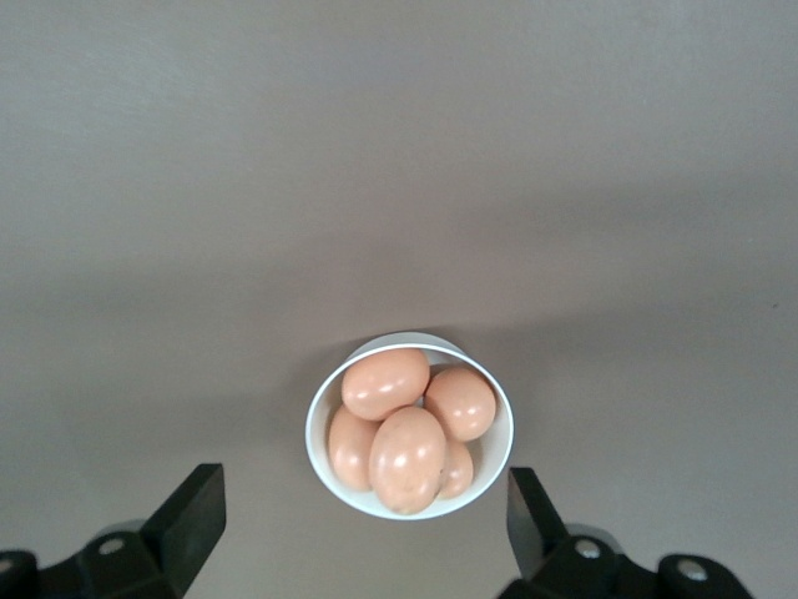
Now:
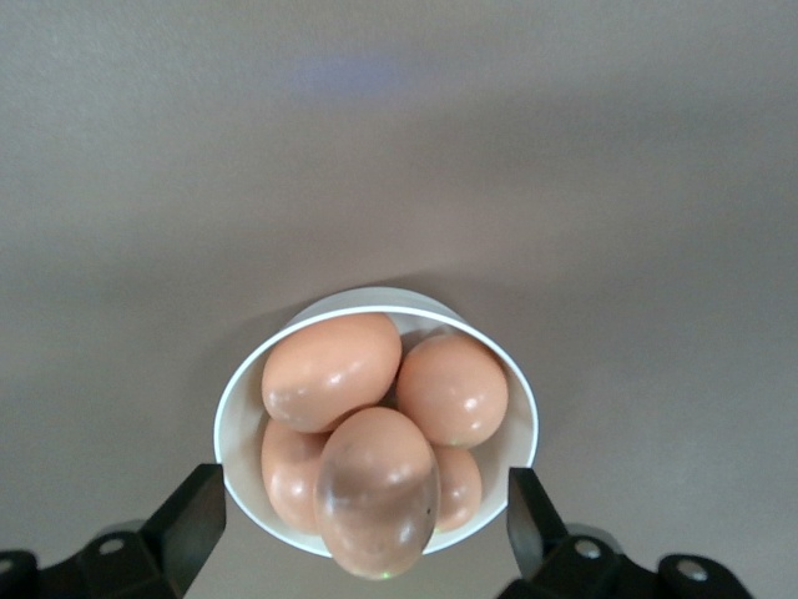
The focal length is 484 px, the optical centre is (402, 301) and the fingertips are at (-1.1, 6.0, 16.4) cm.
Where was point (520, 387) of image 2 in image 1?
[503, 403]
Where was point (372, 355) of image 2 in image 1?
[412, 374]
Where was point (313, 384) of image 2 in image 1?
[375, 389]
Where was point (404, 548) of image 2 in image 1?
[421, 500]
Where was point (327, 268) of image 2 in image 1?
[383, 317]
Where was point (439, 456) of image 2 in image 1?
[449, 442]
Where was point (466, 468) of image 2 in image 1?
[464, 456]
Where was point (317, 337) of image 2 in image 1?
[378, 361]
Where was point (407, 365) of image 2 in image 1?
[432, 383]
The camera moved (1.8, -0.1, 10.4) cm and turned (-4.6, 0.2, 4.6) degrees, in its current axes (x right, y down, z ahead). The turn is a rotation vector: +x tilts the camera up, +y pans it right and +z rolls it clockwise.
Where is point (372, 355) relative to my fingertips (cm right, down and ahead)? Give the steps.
Match in image 1: (412, 374)
Lens distortion: small
Without the rotation = (412, 374) rotated by (4.6, -0.2, -4.6) degrees = (414, 334)
Shift in x = 414 − 372 = 42 px
Pixels from centre = 414 − 402 = 12 px
Depth = (focal length × move right − pixels from centre × move ahead) ÷ shift = (484 × 1.8 − 12 × 10.4) ÷ 42 = (871.2 − 124.8) ÷ 42 = 746.4 ÷ 42 = 17.8 cm
Right of the camera = (x − centre x) × depth ÷ focal length = (372 − 402) × 17.8 ÷ 484 = -1.1 cm
Down from the camera = (y − centre y) × depth ÷ focal length = (355 − 301) × 17.8 ÷ 484 = 2.0 cm
Offset = (right, down, depth) − fingertips = (-1.1, 2.0, 17.8) − (-1.1, 6.0, 16.4) = (0.0, -4.0, 1.4) cm
Is that point where the fingertips would close? no
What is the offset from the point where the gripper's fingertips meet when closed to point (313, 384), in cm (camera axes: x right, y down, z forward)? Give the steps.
Match in image 1: (375, 389)
Lens distortion: small
Without the rotation = (375, 389) rotated by (4.6, -0.2, -4.6) degrees = (379, 351)
Shift in x = 379 − 313 = 66 px
Pixels from centre = 379 − 402 = -23 px
Depth = (focal length × move right − pixels from centre × move ahead) ÷ shift = (484 × 1.8 − (-23) × 10.4) ÷ 66 = (871.2 − (-239.2)) ÷ 66 = 1110.4 ÷ 66 = 16.8 cm
Right of the camera = (x − centre x) × depth ÷ focal length = (313 − 402) × 16.8 ÷ 484 = -3.1 cm
Down from the camera = (y − centre y) × depth ÷ focal length = (384 − 301) × 16.8 ÷ 484 = 2.9 cm
Offset = (right, down, depth) − fingertips = (-3.1, 2.9, 16.8) − (-1.1, 6.0, 16.4) = (-2.0, -3.1, 0.4) cm
Is that point where the fingertips would close? no
